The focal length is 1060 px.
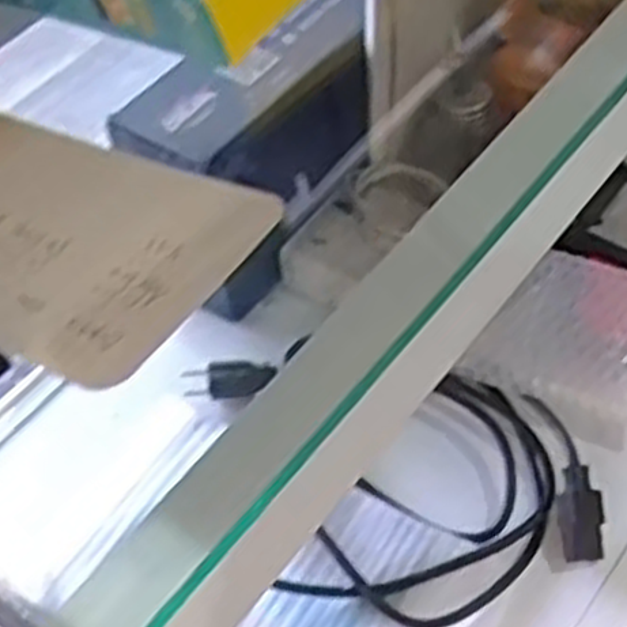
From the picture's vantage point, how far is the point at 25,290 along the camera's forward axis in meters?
0.341

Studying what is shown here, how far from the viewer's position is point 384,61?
0.661 meters

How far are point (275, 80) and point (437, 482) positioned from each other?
25.7 centimetres

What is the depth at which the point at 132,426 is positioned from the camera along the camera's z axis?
2.193ft

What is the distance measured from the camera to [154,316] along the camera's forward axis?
320 mm

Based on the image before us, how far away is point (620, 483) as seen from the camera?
57.9 cm

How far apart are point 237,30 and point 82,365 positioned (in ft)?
0.500

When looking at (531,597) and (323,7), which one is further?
(323,7)

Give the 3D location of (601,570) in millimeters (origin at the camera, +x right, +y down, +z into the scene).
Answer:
(157, 140, 557)

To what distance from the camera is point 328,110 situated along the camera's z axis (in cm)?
68.9

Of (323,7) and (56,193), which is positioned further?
(323,7)

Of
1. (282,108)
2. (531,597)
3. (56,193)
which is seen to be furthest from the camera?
(282,108)

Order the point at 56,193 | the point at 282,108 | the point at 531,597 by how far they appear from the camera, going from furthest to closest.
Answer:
1. the point at 282,108
2. the point at 531,597
3. the point at 56,193

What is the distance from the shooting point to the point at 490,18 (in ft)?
2.274

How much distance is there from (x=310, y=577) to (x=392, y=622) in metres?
0.051

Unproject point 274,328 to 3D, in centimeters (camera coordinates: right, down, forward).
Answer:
(-2.5, 1.0, 69.7)

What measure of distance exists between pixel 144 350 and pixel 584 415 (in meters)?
0.354

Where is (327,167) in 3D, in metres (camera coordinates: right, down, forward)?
(0.010, -0.093, 0.698)

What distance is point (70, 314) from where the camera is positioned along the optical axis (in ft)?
1.077

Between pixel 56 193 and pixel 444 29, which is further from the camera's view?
pixel 444 29

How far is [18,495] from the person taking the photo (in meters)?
0.648

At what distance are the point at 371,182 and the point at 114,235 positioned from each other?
0.390 m

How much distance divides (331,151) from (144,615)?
0.486m
